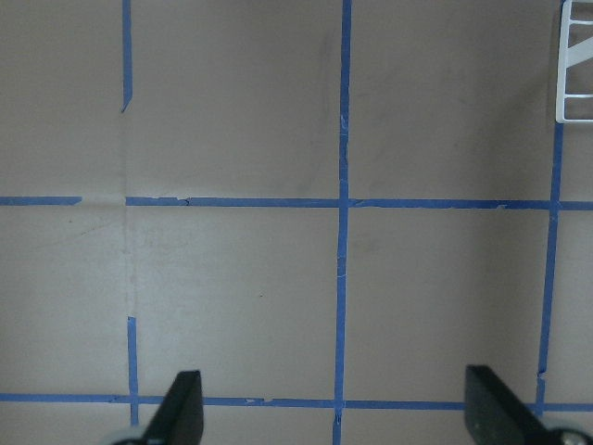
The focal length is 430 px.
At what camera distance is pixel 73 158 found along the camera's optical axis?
0.492 meters

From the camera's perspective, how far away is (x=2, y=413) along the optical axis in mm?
524

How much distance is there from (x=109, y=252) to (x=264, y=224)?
0.603 ft

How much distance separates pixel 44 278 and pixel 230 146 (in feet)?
0.885

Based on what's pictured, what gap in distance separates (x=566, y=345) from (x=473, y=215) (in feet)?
0.626

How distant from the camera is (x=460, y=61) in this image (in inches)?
18.66

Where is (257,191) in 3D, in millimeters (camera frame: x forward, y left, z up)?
(492, 47, 36)

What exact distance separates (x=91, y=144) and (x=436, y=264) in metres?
0.419

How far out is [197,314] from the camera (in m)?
0.508

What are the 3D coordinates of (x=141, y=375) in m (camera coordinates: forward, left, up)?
(0.516, 0.188, -0.183)

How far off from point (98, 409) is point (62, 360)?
0.074 metres

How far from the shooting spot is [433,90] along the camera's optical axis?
0.478 metres

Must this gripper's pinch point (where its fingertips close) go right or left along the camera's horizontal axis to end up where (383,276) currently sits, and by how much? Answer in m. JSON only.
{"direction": "right", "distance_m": 0.086}

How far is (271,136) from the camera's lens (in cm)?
48.6

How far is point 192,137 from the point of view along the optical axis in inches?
19.20

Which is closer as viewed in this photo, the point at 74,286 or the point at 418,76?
the point at 418,76

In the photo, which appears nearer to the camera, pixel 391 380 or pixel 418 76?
pixel 418 76

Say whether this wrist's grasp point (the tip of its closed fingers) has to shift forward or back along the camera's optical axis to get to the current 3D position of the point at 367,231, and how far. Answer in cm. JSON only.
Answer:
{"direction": "forward", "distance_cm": 33.4}

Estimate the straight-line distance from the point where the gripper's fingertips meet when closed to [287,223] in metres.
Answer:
0.341

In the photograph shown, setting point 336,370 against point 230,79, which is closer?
point 230,79

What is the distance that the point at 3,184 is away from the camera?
497mm

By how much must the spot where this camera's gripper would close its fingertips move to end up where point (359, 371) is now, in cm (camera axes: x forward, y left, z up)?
(35.1, -6.0, -11.9)

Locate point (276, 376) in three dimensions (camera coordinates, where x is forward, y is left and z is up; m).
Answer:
(0.514, 0.026, -0.184)

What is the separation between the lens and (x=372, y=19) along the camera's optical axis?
47.1cm

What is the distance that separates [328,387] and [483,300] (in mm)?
208
